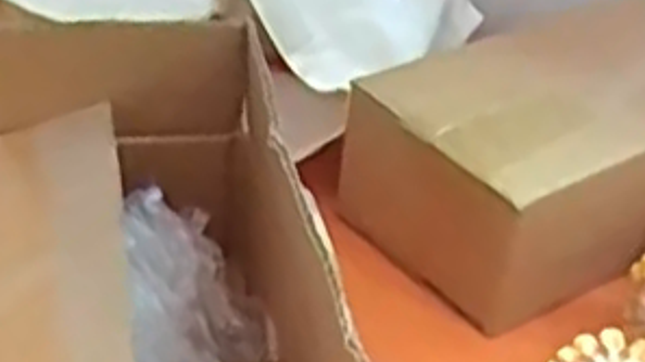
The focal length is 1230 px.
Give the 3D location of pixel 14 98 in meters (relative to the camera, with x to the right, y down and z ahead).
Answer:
(-0.127, -0.034, 0.503)

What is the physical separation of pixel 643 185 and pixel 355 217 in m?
0.13

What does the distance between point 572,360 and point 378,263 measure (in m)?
0.13

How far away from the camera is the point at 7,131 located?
0.51 m

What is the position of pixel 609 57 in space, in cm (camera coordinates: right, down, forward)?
(14.0, -6.1, 61.1)

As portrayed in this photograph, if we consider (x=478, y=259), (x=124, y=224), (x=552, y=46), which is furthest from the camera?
(x=552, y=46)

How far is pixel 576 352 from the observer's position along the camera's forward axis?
0.49 metres

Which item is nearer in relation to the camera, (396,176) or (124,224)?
(124,224)

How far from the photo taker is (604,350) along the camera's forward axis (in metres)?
0.49

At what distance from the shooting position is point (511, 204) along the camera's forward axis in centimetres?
50.4

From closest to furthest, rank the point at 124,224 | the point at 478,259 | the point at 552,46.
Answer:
the point at 124,224
the point at 478,259
the point at 552,46

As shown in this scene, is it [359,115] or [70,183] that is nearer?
[70,183]

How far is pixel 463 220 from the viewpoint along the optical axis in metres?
0.53

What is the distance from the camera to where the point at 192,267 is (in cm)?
48.1

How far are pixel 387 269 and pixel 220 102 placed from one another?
12.2 centimetres

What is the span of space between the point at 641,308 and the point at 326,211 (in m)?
0.16

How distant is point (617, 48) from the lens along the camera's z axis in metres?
0.62

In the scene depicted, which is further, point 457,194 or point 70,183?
point 457,194

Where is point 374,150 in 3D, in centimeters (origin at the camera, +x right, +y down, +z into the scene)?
(2.4, -1.4, 57.4)

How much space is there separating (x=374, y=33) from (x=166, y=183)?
0.15 m

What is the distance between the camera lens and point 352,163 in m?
0.59

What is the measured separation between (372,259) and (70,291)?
0.688ft

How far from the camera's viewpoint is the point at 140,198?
18.76 inches
